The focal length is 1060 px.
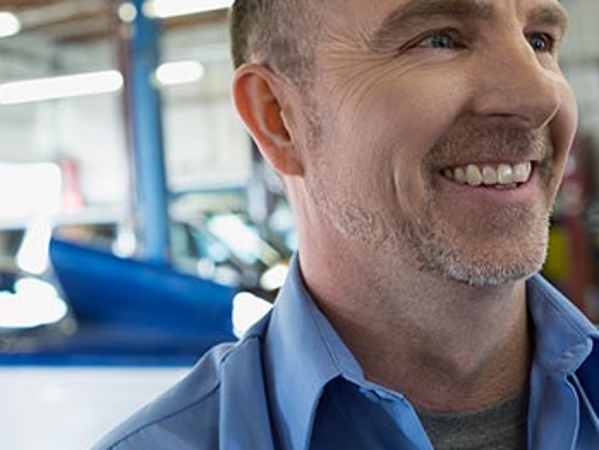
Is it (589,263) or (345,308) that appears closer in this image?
(345,308)

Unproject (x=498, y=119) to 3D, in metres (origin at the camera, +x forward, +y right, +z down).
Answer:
(1.33, 0.24, -0.13)

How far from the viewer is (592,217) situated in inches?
546

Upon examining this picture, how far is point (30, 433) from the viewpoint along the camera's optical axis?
460cm

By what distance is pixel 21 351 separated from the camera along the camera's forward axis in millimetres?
4641

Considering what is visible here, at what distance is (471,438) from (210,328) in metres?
3.29

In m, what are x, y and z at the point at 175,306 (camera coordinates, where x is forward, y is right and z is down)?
(4.74, -0.55, 0.37)

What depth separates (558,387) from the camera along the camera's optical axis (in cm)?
142

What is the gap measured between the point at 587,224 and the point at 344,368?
12908 mm

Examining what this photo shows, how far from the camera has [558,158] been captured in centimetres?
143

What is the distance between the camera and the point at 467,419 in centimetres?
143

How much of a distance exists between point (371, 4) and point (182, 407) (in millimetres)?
572

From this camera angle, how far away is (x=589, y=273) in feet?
44.5

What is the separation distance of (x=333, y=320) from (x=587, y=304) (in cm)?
1174

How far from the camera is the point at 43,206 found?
58.1ft

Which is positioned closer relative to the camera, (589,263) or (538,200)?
(538,200)

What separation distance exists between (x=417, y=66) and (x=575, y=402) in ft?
1.52

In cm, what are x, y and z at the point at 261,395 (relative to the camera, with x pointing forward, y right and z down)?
(138, -5, 22)

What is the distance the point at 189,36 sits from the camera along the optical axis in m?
17.8

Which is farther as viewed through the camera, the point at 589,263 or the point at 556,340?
the point at 589,263

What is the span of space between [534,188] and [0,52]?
55.5 feet
